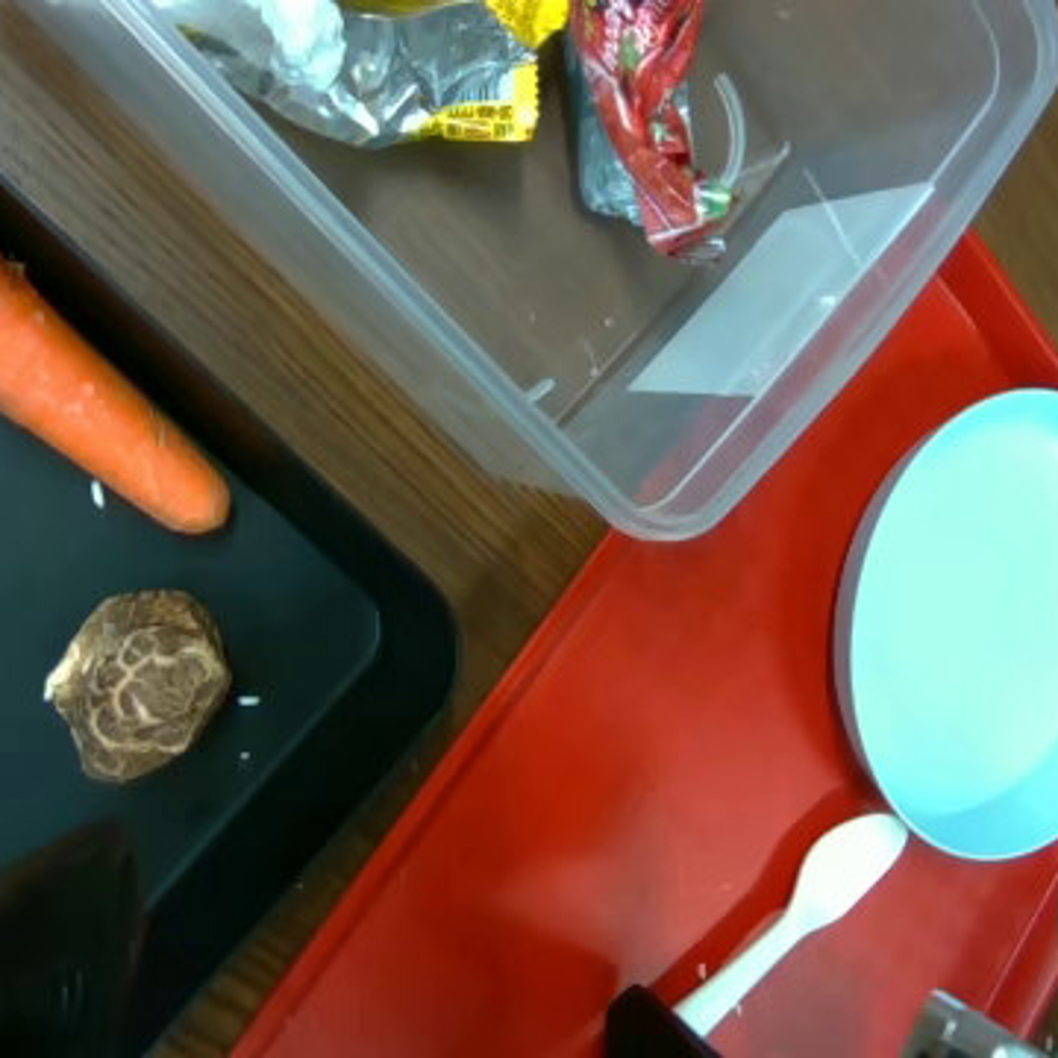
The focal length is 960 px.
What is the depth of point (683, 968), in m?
0.331
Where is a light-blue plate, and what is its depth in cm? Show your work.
Position in the image: (1009, 592)
Opposite edges: (1003, 395), (1003, 856)
Apparent span = 856 − 395 = 461 px
True span ≈ 18.4 cm
Distance = focal length × true span / apparent span = 960 × 18.4 / 461 = 38.3 cm
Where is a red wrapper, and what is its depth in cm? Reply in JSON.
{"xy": [624, 48], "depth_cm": 28.0}
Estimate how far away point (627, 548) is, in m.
0.309
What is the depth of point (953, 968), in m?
0.398
